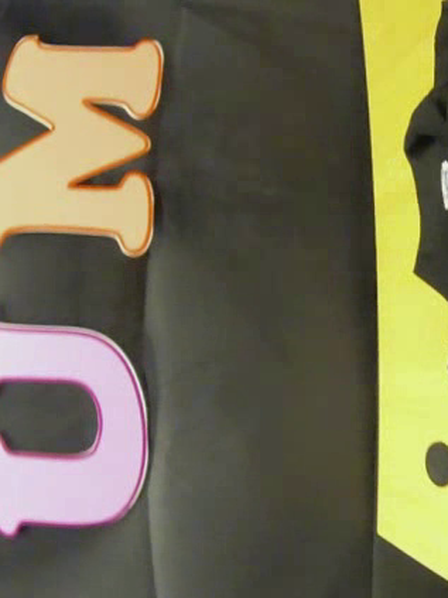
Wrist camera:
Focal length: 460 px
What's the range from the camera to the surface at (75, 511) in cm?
37.7 cm
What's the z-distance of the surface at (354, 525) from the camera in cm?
40.4 cm
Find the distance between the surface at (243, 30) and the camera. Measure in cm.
43.3 cm
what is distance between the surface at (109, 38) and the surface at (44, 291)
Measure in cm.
26.6 cm
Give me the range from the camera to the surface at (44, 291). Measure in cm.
38.3 cm
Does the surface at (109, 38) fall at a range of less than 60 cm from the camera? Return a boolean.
true
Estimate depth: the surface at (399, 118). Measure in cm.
38.5 cm
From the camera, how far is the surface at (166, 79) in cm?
41.5 cm
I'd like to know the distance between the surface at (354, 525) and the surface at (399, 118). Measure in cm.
42.3 cm
